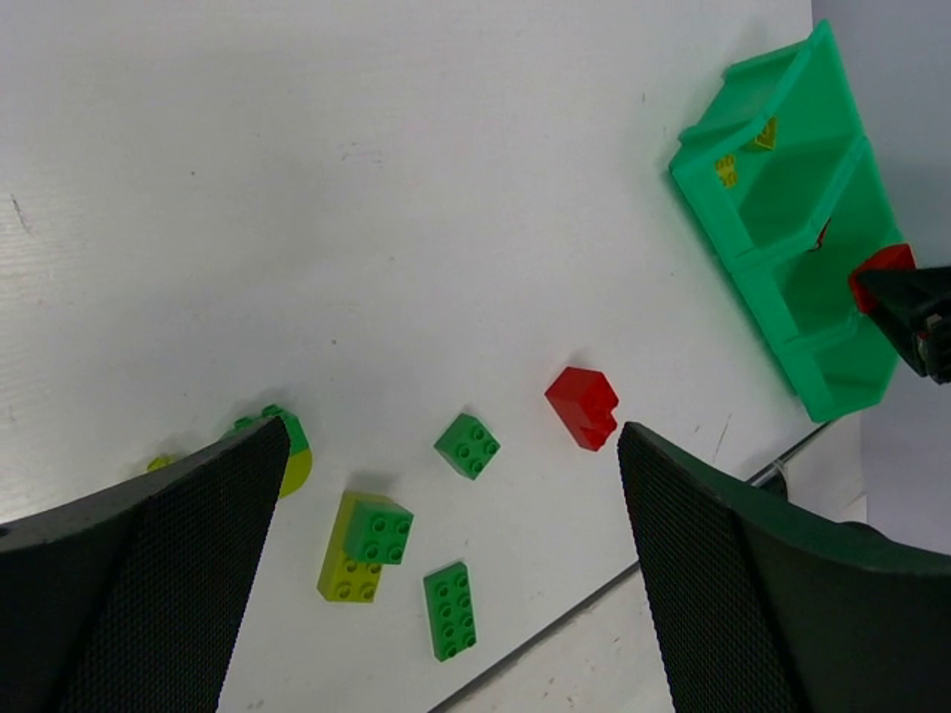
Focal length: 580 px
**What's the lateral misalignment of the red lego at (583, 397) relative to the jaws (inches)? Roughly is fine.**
My estimate is 3in right.

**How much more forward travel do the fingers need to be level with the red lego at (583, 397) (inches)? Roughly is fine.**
About 7in.

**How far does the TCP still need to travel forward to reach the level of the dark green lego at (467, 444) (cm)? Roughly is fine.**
Around 12cm forward.

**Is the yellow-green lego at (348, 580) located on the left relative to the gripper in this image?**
Yep

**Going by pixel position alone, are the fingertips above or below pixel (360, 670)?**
The fingertips appear above pixel (360, 670) in the image.

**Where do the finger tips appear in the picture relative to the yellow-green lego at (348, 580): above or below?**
The finger tips appear above the yellow-green lego at (348, 580) in the picture.

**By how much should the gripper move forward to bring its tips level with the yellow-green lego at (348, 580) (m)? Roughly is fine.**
I'd say 0.04m.

